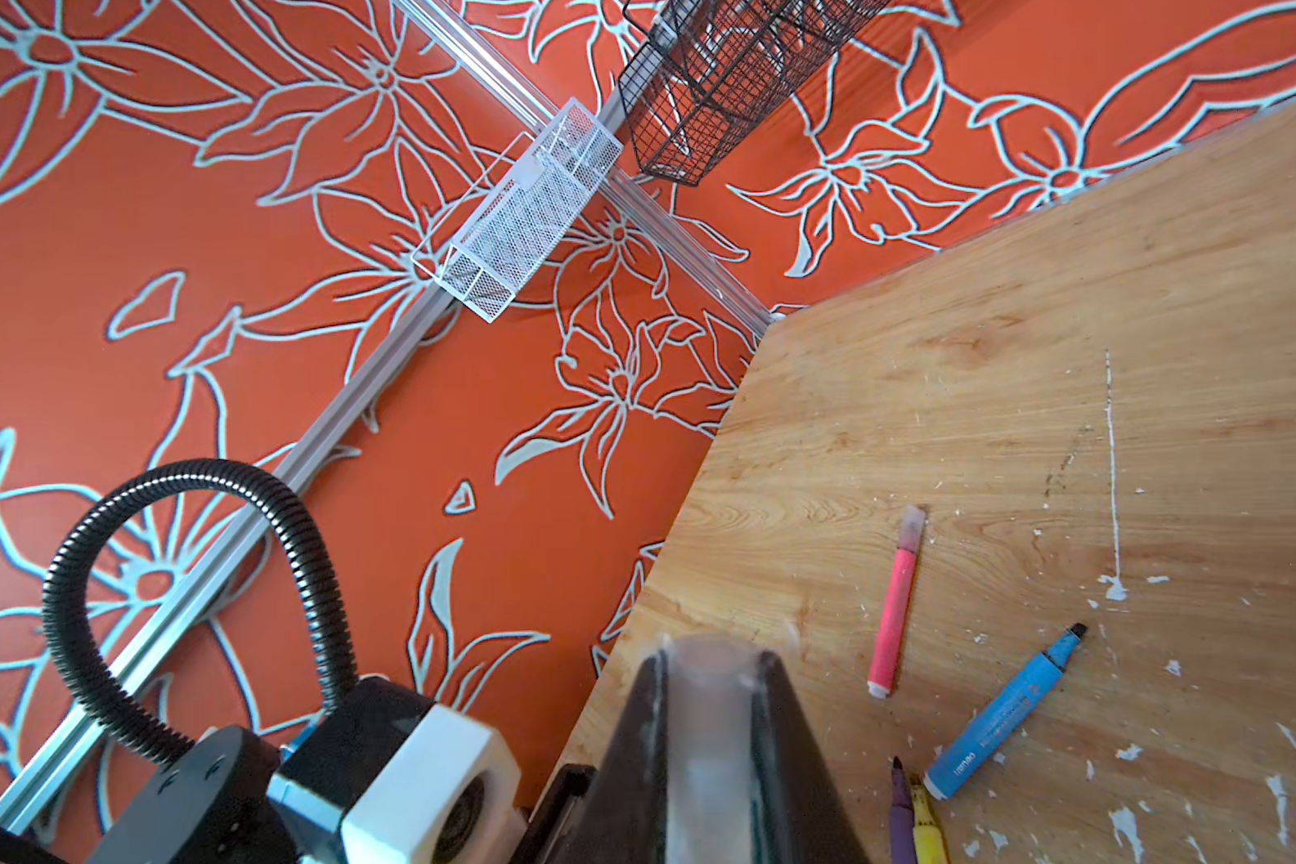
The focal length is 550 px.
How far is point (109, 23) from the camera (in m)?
0.595
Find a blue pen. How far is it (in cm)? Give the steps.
Pixel: (1002, 714)
Opposite edges: (931, 791), (1086, 626)
Span in the image = √((1086 - 931)² + (791 - 626)²) = 226 px
Physical span ≈ 12.3 cm
Distance = focal length × physical span / span in the image = 550 × 12.3 / 226 = 29.9 cm
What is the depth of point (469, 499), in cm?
69.8
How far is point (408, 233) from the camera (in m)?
0.715
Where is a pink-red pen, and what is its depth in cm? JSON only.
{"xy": [894, 607], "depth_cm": 40.2}
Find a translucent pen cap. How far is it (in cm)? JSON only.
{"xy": [710, 709], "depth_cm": 7.7}
